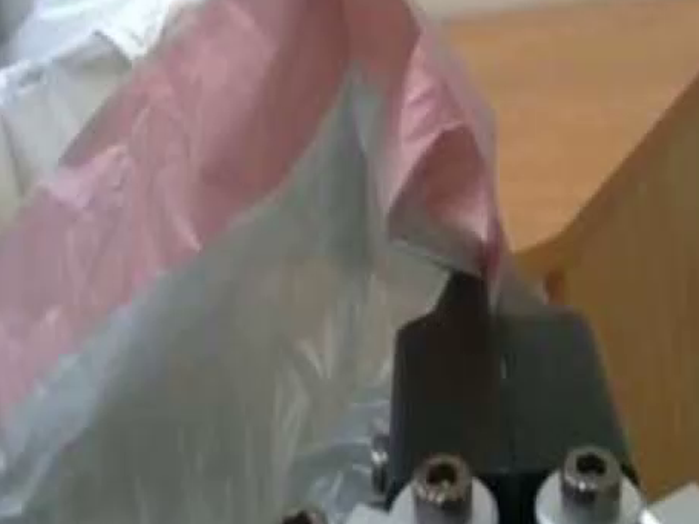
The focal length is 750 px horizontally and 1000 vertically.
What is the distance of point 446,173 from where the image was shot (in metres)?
0.132

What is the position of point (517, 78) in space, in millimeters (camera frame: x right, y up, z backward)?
(116, 95, -502)

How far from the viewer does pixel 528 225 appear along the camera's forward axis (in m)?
0.326

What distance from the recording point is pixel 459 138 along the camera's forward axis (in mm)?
130

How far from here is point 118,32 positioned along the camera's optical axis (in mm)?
669

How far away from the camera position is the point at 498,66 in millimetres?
545

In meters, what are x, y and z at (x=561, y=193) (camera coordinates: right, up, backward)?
(0.100, 0.024, -0.340)

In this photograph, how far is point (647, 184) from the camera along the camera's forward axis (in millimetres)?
364

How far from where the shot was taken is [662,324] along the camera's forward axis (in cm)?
38.6

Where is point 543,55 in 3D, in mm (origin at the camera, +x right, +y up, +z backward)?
(142, 113, -531)

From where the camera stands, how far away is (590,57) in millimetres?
486

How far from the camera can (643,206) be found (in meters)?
0.364
